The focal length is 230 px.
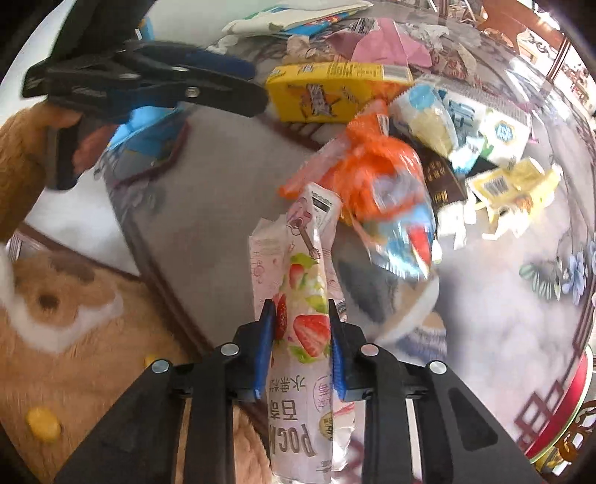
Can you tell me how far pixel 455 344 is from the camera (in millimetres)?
132

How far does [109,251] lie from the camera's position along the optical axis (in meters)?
0.222

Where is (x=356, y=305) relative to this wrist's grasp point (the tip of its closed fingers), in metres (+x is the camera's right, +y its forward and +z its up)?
(0.040, 0.028, -0.002)

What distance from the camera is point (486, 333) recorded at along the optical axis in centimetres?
12.7

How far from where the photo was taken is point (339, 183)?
5.51 inches

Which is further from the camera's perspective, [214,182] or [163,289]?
[214,182]

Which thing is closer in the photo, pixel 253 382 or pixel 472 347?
pixel 253 382

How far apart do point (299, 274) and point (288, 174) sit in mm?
123

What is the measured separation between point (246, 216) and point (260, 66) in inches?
10.31

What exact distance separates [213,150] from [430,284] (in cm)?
24.9

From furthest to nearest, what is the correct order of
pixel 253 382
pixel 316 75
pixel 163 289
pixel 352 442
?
pixel 163 289, pixel 316 75, pixel 352 442, pixel 253 382

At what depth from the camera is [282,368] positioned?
0.091 m

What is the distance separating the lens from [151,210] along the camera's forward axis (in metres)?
0.223

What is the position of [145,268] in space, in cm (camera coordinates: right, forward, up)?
(-16.1, 20.3, -1.8)

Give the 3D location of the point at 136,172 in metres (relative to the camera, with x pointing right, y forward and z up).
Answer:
(-0.230, 0.252, 0.111)

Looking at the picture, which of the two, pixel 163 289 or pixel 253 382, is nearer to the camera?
pixel 253 382

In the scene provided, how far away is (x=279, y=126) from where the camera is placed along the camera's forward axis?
0.705 ft

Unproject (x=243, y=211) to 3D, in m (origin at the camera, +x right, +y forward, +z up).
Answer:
(-0.048, 0.195, 0.034)

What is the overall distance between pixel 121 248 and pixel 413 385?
11.93 inches

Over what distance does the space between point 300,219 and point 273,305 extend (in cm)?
4.4

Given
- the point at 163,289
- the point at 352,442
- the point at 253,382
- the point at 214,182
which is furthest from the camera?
the point at 214,182

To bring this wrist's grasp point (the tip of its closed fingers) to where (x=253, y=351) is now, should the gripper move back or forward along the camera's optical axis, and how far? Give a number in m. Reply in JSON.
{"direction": "back", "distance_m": 0.050}

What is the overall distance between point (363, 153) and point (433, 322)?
0.128 meters

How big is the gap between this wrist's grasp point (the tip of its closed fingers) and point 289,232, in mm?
49

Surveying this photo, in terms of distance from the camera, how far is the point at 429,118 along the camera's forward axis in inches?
5.23

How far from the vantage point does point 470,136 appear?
12.5 cm

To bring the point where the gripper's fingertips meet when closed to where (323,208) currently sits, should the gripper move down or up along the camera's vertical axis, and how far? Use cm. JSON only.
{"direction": "up", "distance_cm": 5.8}
